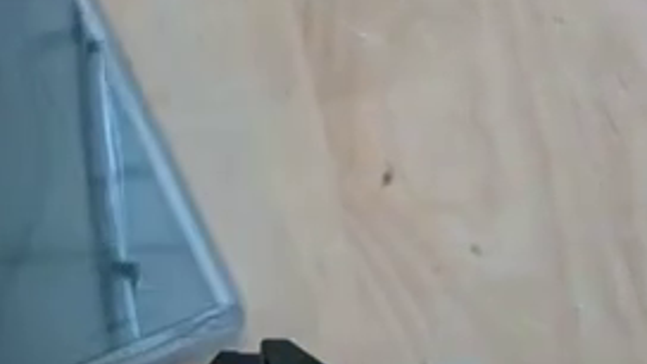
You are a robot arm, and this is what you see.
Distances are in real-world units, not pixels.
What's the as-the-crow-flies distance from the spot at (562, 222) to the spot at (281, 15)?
6 cm
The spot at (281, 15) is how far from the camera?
15 cm
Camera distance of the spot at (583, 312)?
14 cm
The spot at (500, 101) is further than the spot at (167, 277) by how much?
3 cm
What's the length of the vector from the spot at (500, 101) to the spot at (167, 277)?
7 cm
